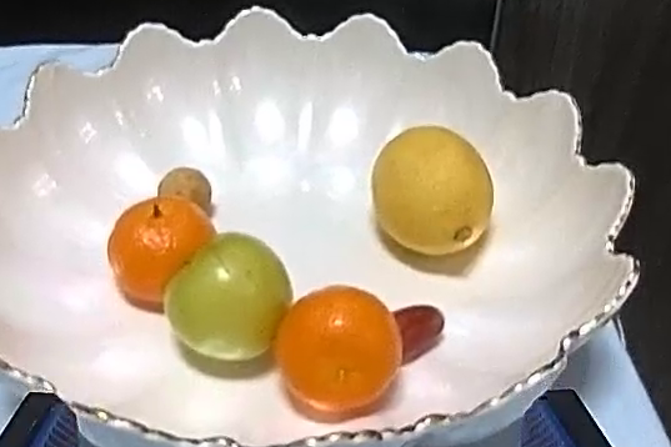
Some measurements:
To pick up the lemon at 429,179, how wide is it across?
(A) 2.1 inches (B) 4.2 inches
(A)
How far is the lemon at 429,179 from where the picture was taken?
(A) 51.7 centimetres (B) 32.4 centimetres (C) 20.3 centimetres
(B)
